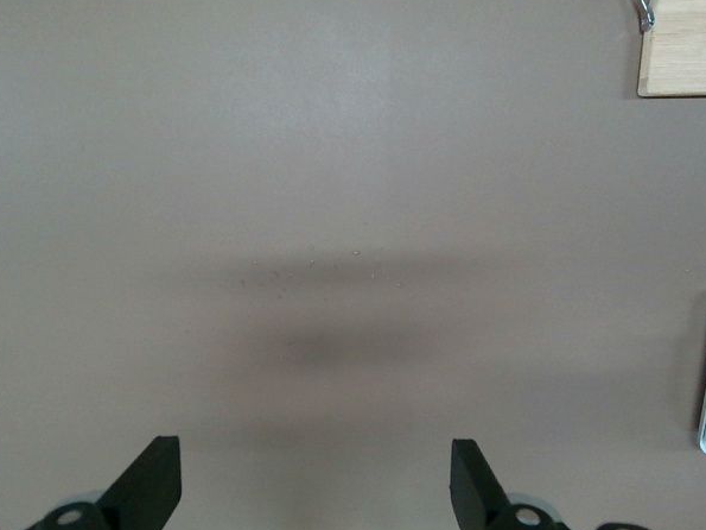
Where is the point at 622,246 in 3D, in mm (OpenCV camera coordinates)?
(293, -20, 502)

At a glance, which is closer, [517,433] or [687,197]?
[687,197]

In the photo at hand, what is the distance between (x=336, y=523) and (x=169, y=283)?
372 mm

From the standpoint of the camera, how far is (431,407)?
21.48 inches

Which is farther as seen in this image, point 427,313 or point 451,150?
point 427,313

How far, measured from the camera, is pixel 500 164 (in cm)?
47.8

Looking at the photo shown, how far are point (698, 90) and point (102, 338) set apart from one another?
67.8cm

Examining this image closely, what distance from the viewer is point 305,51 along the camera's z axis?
17.64 inches

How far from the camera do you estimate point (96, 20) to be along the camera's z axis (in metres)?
0.44

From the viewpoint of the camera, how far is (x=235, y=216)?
1.595 feet

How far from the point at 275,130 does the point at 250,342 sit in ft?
0.77

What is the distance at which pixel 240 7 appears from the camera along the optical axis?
1.434 ft

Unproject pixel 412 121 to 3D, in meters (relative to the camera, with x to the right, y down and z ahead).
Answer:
(0.060, -0.144, 0.466)

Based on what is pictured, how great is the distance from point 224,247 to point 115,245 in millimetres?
118

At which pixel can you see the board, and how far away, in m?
(681, 56), 0.449 m

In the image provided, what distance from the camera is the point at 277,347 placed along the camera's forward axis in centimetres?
52.4

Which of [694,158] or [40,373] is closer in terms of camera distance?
[694,158]

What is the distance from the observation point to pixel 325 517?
22.91 inches
